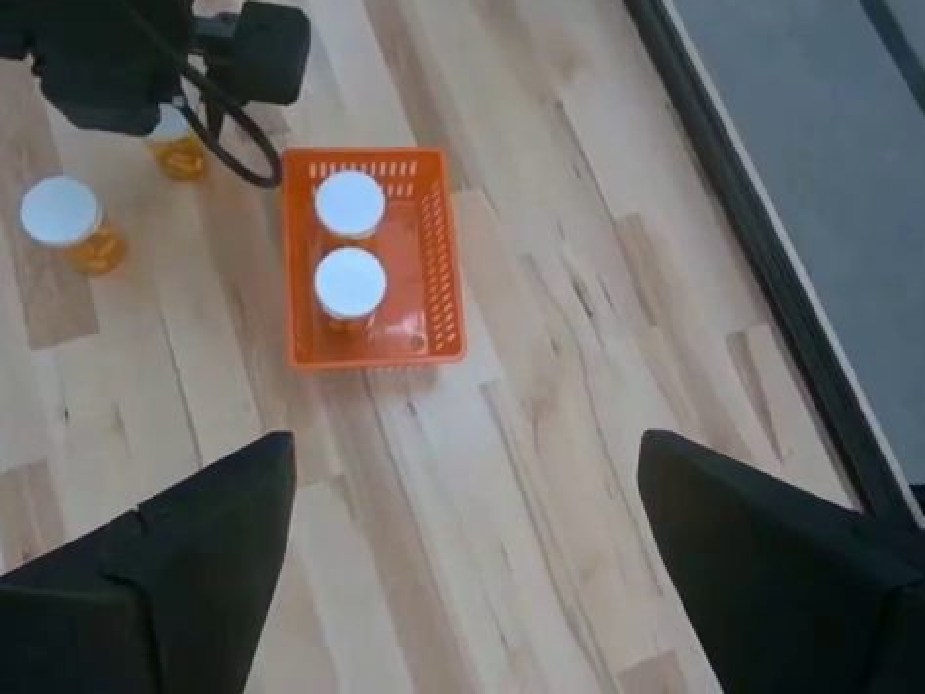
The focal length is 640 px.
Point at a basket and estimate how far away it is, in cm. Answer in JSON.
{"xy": [437, 284], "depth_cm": 44.8}
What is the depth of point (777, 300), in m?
0.50
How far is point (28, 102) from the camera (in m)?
0.47
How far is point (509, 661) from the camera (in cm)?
41.7
